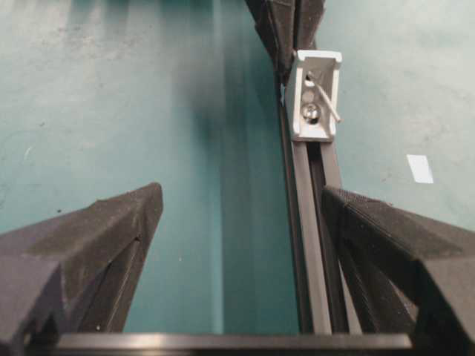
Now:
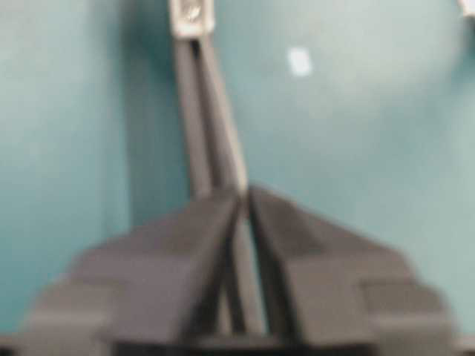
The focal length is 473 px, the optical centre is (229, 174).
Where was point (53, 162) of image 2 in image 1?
hidden
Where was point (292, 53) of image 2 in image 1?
[410, 160]
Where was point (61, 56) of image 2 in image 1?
[159, 141]
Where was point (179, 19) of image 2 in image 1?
[299, 118]
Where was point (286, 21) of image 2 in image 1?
[403, 121]
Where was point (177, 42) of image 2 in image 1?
[294, 142]
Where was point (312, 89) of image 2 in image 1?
[434, 202]
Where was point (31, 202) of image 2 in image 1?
hidden
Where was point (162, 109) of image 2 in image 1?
[263, 211]
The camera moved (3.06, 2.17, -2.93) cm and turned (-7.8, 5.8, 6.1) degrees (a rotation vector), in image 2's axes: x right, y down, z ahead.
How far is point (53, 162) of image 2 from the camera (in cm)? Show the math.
Same point in image 1: hidden, so can't triangulate
Depth ≈ 23.5 cm
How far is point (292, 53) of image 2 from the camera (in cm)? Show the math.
Same point in image 1: (410, 160)
Lens distortion: small
Without the rotation = (410, 160) rotated by (7.8, -5.8, -6.1) degrees = (354, 80)
Disparity in x = 354 - 292 = 62 px
Pixels from centre = 354 - 229 = 125 px
Depth = (focal length · move right - pixels from centre · move ahead) / disparity = (473 · 3.06 - 125 · (-2.93)) / 62 = (1447.38 - (-366.25)) / 62 = 1813.63 / 62 = 29.3 cm
